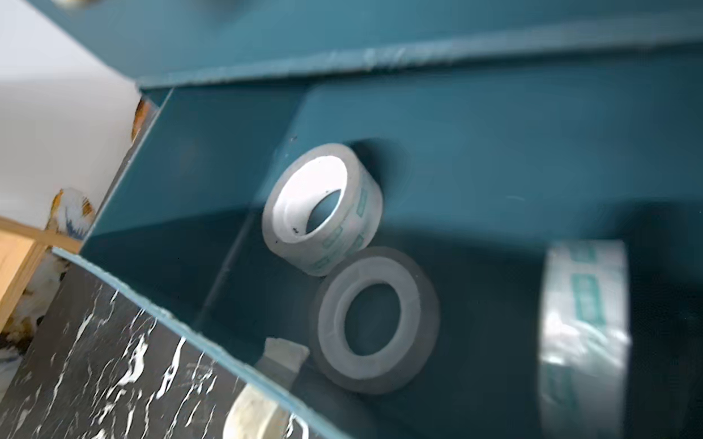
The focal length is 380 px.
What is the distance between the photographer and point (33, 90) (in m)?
0.546

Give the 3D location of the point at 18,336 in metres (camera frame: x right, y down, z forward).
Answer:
(-0.428, 0.142, 0.491)

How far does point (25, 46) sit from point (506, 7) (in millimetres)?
683

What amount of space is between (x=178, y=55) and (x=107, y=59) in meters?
0.032

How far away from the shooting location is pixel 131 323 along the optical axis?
365mm

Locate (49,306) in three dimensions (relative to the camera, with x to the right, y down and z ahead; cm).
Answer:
(-37.3, 10.2, 47.5)

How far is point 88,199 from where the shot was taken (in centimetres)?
58.8

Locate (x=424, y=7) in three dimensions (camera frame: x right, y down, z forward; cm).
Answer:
(1.2, -3.1, 6.5)

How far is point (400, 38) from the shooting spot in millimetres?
70

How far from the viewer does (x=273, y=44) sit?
0.283ft

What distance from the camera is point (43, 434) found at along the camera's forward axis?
0.362 metres

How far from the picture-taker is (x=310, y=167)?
0.167m

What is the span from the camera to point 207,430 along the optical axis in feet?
0.843

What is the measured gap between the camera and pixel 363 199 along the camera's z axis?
154mm
